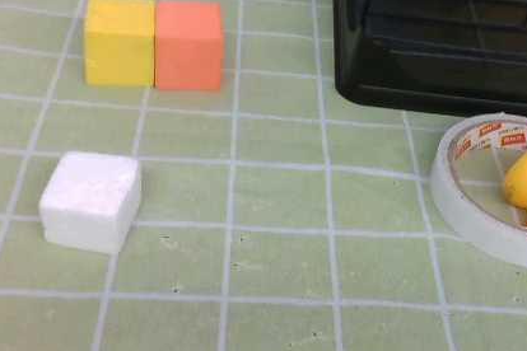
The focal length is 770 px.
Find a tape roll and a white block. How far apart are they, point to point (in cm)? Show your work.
Tape roll: pixel (522, 246), depth ≈ 37.4 cm
White block: pixel (89, 202), depth ≈ 34.0 cm
Gap across the image ≈ 20.0 cm
Depth gap = 37.4 - 34.0 = 3.4 cm
Straight-line distance = sqrt(gap across the image^2 + depth gap^2) = sqrt(20.0^2 + 3.4^2) = 20.3 cm
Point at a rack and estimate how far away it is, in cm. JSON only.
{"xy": [448, 27], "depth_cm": 49.6}
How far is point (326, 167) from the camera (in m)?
0.417
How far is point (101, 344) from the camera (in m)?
0.316
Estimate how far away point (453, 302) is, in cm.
35.8
